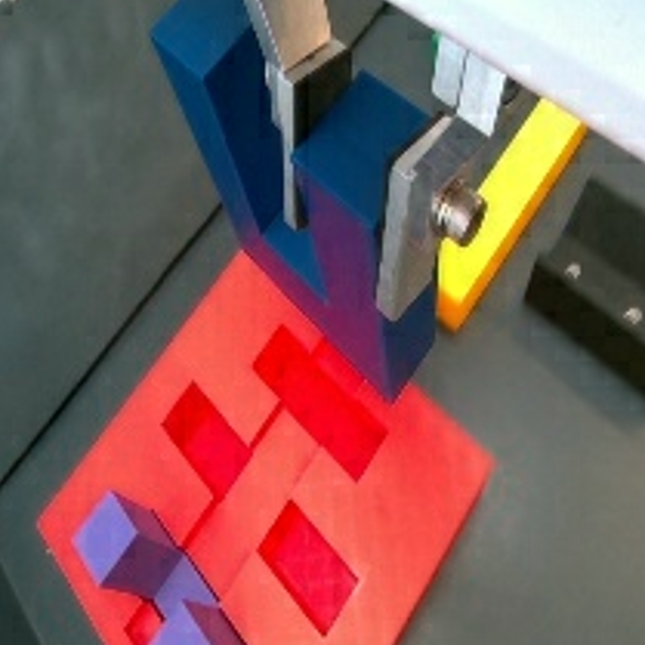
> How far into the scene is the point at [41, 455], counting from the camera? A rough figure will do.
17in
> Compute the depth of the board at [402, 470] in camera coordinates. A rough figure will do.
13in
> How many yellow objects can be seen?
One
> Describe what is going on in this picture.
A metal gripper holds a blue U-shaped block over a red board with recessed slots, with purple pieces, a yellow bar and a black block nearby on a dark gray surface.
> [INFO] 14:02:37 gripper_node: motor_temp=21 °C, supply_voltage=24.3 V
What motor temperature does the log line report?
21 °C
